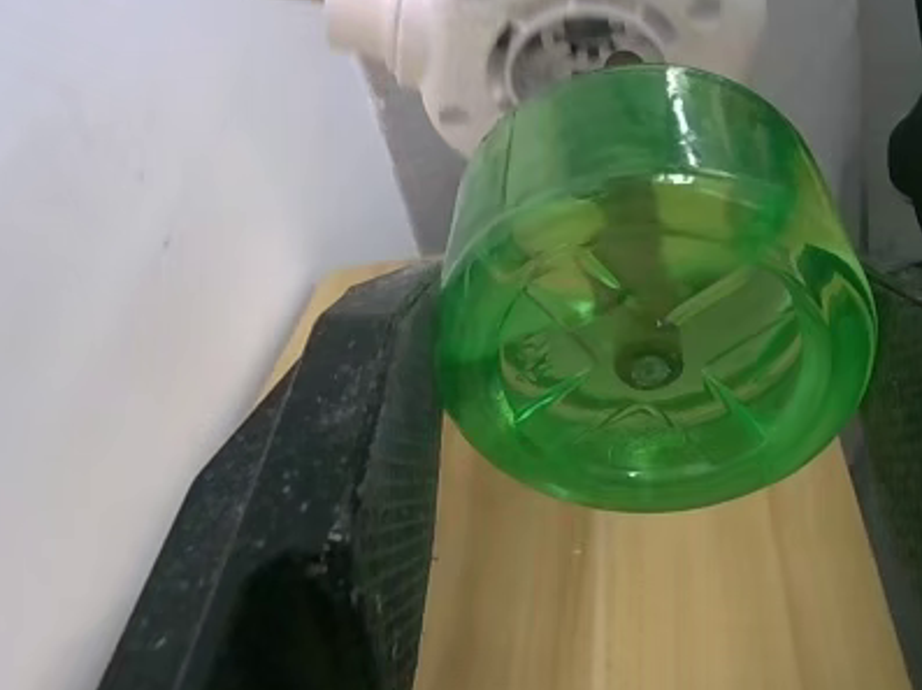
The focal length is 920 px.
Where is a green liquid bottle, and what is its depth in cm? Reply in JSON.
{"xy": [656, 338], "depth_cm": 9.1}
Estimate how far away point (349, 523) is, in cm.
6.0
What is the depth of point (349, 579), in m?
0.059
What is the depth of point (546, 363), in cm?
9.3
